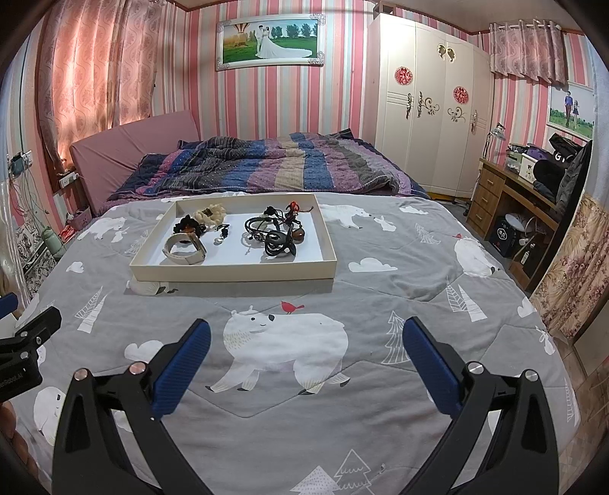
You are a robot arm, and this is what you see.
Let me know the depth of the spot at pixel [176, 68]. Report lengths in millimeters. Roughly 1907 millimeters.
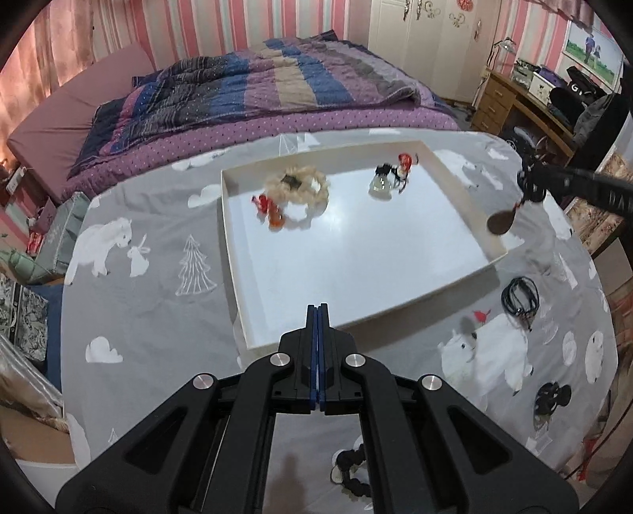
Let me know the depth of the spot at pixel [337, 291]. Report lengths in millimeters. Roughly 255 millimeters.
